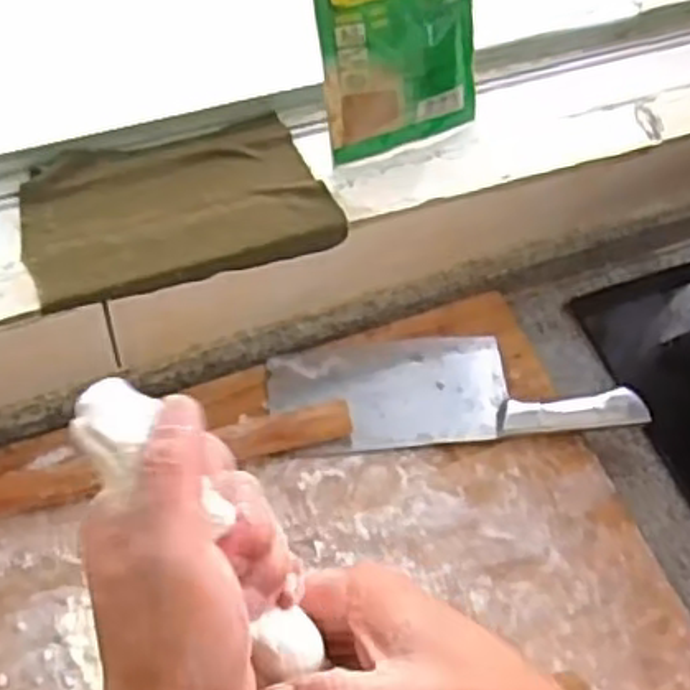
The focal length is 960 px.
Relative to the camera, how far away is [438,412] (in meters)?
0.734

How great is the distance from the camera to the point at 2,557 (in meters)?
0.666

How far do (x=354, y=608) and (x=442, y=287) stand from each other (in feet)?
1.360

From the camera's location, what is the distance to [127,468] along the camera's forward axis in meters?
0.356

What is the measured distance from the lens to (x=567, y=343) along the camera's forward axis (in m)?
0.814

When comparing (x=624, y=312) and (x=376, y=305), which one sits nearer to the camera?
(x=376, y=305)

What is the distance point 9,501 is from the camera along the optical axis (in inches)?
26.39

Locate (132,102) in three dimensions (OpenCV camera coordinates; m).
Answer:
(-0.167, -0.190, 0.752)

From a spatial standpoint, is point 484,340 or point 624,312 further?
point 624,312

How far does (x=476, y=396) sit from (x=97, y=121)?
360 mm

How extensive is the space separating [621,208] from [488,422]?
232mm

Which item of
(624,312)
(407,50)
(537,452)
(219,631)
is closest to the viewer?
(219,631)

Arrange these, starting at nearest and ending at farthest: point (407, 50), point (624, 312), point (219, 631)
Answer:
point (219, 631)
point (407, 50)
point (624, 312)

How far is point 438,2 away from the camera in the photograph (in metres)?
0.657

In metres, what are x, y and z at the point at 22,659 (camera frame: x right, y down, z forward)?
(-0.210, 0.205, 0.627)

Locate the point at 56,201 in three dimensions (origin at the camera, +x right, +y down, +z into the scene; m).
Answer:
(-0.197, -0.098, 0.654)

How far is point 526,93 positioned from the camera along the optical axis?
0.752m

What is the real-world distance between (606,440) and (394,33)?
353 mm

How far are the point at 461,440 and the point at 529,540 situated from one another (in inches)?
3.46

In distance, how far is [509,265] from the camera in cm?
80.8

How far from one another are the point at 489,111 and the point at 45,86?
0.336 m

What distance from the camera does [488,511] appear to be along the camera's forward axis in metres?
0.704
